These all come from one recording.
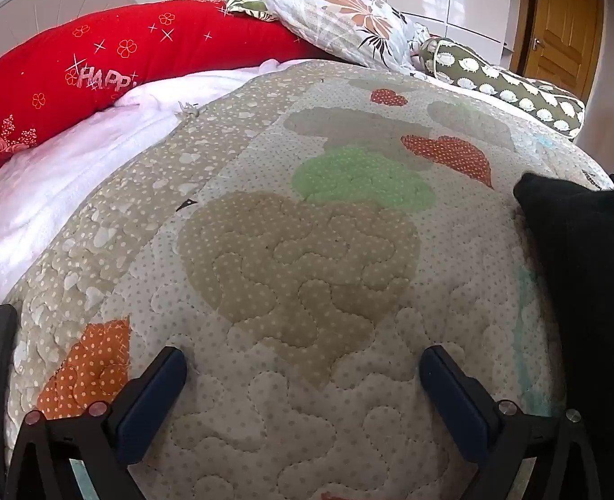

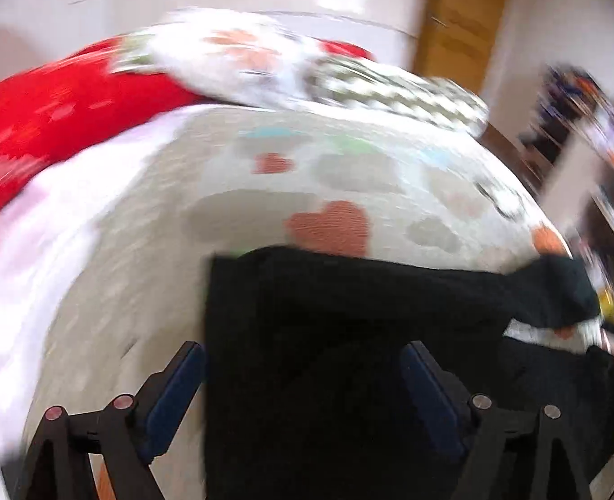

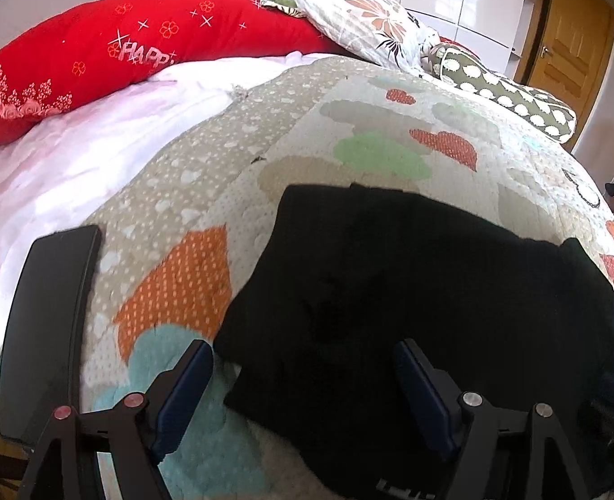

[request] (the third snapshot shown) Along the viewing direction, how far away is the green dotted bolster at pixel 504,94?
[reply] Around 18.0 in.
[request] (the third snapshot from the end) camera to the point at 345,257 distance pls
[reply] 5.4 in.
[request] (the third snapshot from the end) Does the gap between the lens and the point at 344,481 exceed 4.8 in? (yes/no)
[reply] no
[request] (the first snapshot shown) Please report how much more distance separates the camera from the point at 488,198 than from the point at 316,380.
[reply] Depth difference is 3.3 in.
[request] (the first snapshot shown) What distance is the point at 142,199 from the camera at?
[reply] Roughly 6.7 in.
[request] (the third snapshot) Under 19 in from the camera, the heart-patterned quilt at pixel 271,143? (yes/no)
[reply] yes
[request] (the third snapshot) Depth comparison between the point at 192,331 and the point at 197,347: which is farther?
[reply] the point at 192,331
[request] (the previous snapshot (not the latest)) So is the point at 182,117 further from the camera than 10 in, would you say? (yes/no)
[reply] yes
